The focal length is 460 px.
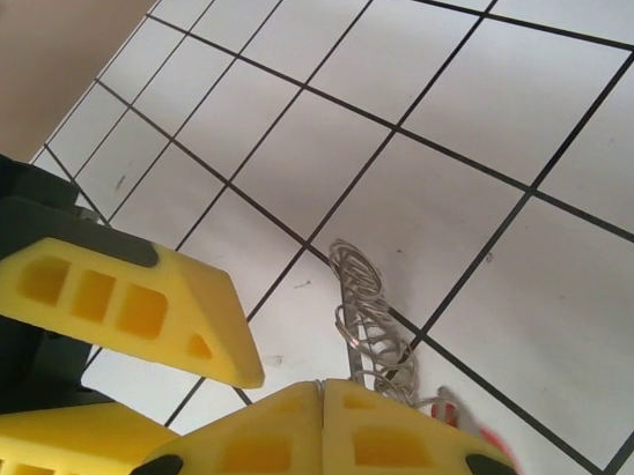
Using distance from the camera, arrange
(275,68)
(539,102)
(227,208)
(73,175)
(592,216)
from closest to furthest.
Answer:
(592,216) → (539,102) → (227,208) → (275,68) → (73,175)

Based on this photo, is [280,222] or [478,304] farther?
[280,222]

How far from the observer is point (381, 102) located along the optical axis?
32.7 centimetres

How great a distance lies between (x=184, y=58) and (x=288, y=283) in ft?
0.978

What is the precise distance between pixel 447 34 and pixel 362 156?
0.351 ft

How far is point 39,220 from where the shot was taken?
10.4cm

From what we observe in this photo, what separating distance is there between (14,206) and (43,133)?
23.45 inches

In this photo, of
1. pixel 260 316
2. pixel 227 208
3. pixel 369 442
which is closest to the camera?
pixel 369 442

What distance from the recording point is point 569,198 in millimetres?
242

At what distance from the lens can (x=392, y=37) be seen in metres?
0.346

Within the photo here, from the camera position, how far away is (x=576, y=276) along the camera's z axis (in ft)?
0.743

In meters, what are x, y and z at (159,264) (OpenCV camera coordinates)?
(-0.036, 0.006, 0.104)

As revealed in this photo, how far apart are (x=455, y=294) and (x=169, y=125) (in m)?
0.320

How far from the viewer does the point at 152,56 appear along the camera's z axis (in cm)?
50.6

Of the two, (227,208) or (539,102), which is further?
(227,208)

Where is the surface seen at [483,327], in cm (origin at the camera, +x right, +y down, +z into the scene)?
(8.6, 4.7, 23.8)

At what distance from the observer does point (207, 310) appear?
0.346 feet

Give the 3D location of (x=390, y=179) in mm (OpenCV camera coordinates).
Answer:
(48, -38, 299)

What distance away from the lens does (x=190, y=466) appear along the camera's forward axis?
6.1cm

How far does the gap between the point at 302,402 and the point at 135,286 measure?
4.9 cm

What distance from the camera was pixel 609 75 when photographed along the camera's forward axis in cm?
25.7

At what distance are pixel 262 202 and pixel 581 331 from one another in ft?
0.726

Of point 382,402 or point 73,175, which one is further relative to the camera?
point 73,175
